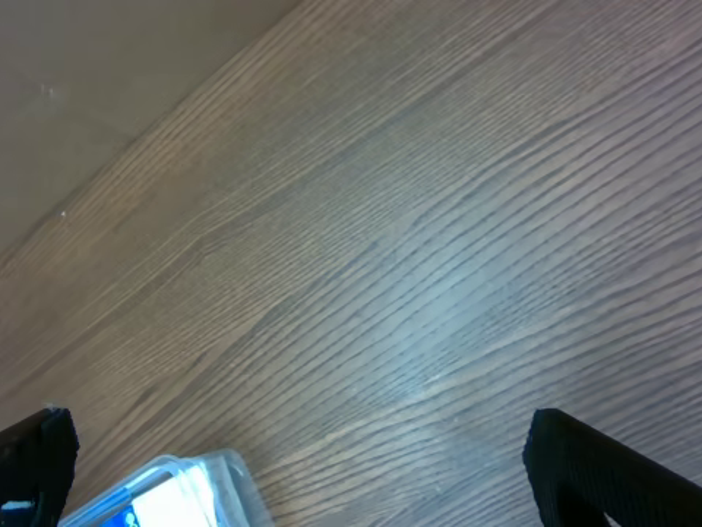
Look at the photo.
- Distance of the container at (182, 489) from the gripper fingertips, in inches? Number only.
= 13.7
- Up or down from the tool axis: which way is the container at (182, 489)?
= down
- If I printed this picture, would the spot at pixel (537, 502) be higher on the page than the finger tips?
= no
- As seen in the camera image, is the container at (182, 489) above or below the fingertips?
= below
